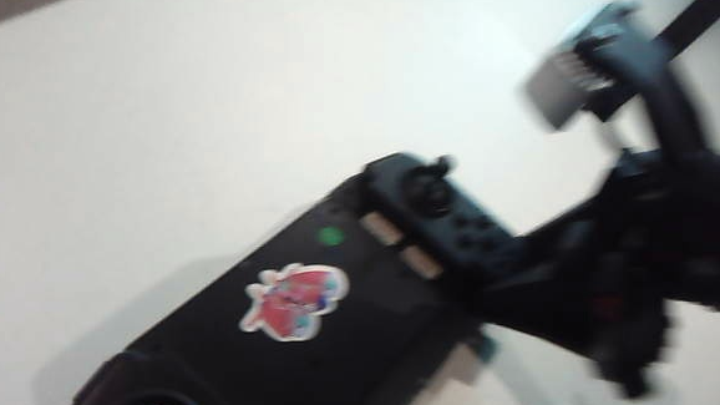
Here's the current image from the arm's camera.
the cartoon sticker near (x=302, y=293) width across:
3.8 cm.
